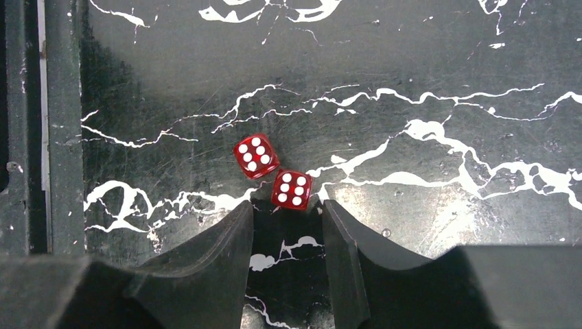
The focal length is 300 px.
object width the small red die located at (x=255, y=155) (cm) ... 1.7
